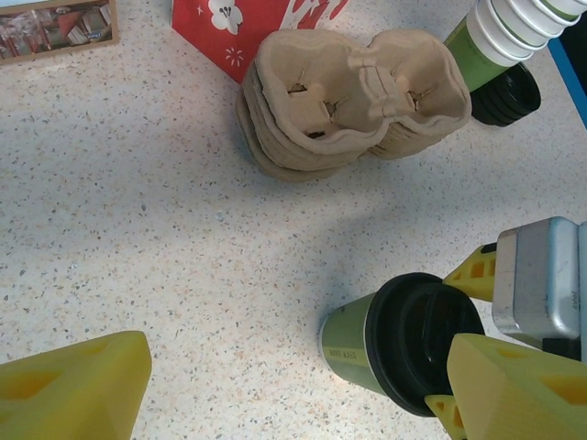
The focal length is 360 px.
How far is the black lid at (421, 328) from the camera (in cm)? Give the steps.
Physical span: about 7.7 cm
Endpoints: (387, 393), (445, 285)
Span in the image = sqrt((445 - 387)^2 + (393 - 285)^2) = 123 px
Depth = focal length * physical span / span in the image = 360 * 7.7 / 123 = 22.5 cm
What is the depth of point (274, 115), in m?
0.252
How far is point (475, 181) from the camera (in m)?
0.458
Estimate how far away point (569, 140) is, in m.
0.572
